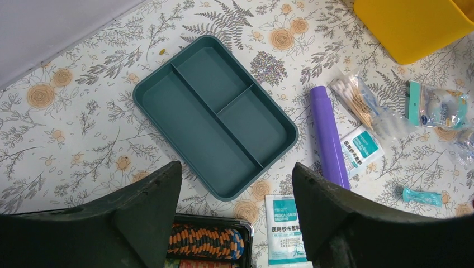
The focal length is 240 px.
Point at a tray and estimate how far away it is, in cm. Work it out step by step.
Position in the image: (208, 106)
Opposite edges: (169, 61), (264, 171)
Span in pixels = sqrt((264 - 169)^2 + (171 - 61)^2) = 145 px
Physical span: about 21.5 cm
Distance from the camera = focal length * physical span / span in pixels = 240 * 21.5 / 145 = 35.6 cm
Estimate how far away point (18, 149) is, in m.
0.348
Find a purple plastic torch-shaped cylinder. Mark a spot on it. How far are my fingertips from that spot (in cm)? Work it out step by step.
Where the fingertips would meet: at (234, 166), depth: about 14.9 cm
Purple plastic torch-shaped cylinder: at (331, 157), depth: about 34.8 cm
Ahead = object depth - fingertip depth = 34.8 - 14.9 = 19.9 cm
Right of the fingertips: about 13.8 cm
Down from the fingertips: about 1.2 cm
Straight-line distance = sqrt(ahead^2 + right^2 + down^2) = sqrt(19.9^2 + 13.8^2 + 1.2^2) = 24.2 cm
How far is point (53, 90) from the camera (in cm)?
36.3
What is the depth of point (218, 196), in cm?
33.1
